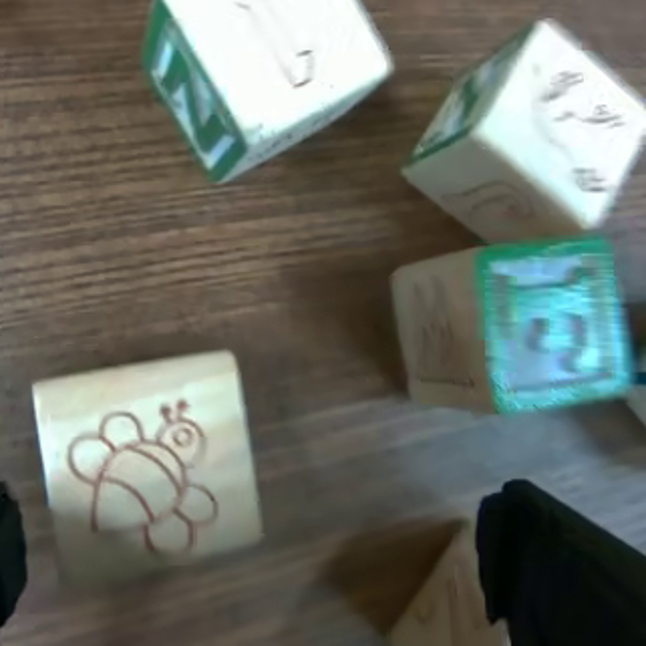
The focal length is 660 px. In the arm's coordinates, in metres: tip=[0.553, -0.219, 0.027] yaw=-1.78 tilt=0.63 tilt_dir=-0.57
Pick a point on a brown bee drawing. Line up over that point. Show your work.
Brown bee drawing: pixel (143, 469)
Where the gripper would land: (243, 506)
Offset right in the image ≈ -0.016 m
Offset up in the image ≈ 0.006 m
Image right, in the arm's axes = (cos(yaw), sin(yaw)) = (cos(-1.78), sin(-1.78)) = (-0.208, -0.978)
Image up, in the arm's axes = (-sin(yaw), cos(yaw)) = (0.978, -0.208)
Move = offset right × image right + offset up × image up = -0.016 × (-0.208, -0.978) + 0.006 × (0.978, -0.208) = (0.009, 0.014) m
Goal = tip + move = (0.553, -0.219) + (0.009, 0.014) = (0.562, -0.205) m
Distance to move = √(0.009² + 0.014²) = 0.017 m
Lined up before moving (within 0.02 m)? 0.017 < 0.02, so yes
